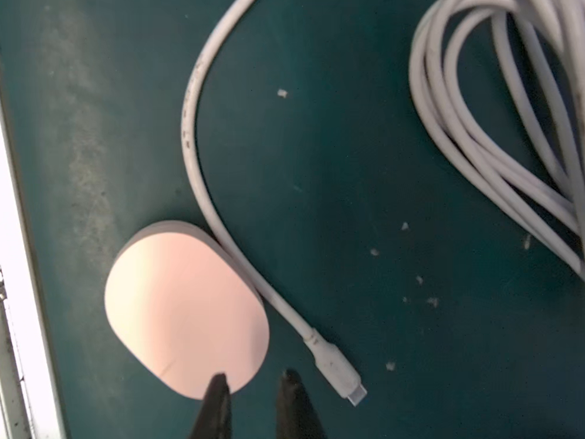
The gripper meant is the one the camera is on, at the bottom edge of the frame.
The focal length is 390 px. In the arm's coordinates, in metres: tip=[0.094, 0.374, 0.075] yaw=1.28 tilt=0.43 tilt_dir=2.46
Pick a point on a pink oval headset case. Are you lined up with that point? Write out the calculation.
Pink oval headset case: pixel (184, 308)
Going straight down, the gripper lands at: (242, 330)
Error right in the image ~ -0.019 m
Error up in the image ~ 0.008 m
Image right, in the arm's axes = (cos(yaw), sin(yaw)) = (cos(1.28), sin(1.28)) = (0.287, 0.958)
Image up, in the arm's axes = (-sin(yaw), cos(yaw)) = (-0.958, 0.287)
Move = error right * image right + error up * image up = -0.019 * (0.287, 0.958) + 0.008 * (-0.958, 0.287) = (-0.013, -0.016) m
Goal = tip + move = (0.094, 0.374) + (-0.013, -0.016) = (0.081, 0.358) m
Distance to move = sqrt((-0.013)**2 + (-0.016)**2) = 0.021 m
Lined up (within 0.02 m)? 0.021 >= 0.02, so no
